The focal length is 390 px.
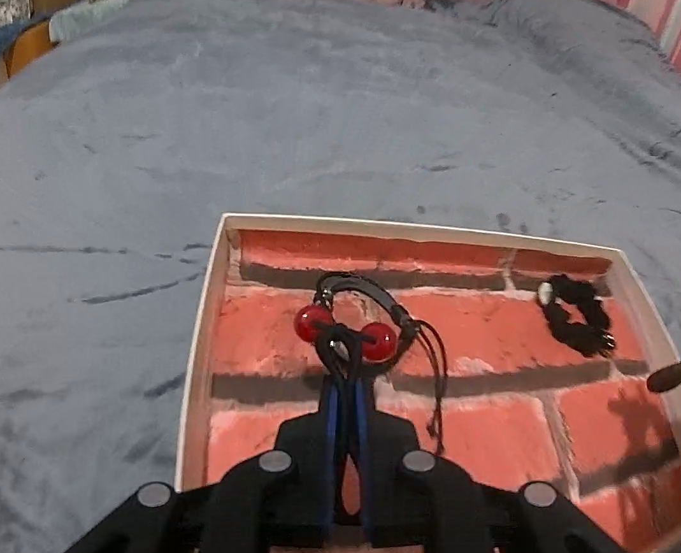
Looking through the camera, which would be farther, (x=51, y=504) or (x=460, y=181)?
(x=460, y=181)

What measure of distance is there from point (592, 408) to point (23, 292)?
1.343 feet

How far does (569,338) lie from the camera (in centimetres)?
25.1

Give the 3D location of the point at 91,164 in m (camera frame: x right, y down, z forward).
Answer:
(-0.244, -0.110, 0.318)

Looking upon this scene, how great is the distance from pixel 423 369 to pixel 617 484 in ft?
0.523

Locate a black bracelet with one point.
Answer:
(576,320)

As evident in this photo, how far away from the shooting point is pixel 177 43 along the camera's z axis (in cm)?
57.0

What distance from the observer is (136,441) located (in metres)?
0.172

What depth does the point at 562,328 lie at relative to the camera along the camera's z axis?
253 mm

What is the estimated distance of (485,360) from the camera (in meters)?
0.236

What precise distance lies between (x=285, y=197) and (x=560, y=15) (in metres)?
1.318

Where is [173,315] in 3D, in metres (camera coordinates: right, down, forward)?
(-0.103, 0.024, 0.227)

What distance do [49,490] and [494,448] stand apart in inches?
9.76

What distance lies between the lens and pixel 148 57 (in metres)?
0.516

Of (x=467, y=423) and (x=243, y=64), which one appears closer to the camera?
(x=467, y=423)

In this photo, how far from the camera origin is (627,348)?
0.257 m

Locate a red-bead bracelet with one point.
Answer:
[346, 339]

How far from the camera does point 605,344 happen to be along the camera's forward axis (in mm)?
245

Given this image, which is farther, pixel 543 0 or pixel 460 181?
pixel 543 0

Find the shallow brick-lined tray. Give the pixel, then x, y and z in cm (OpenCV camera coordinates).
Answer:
[203, 336], at (-7.0, 3.0, 19.1)

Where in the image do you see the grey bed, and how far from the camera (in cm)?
[88, 183], 29.9 cm
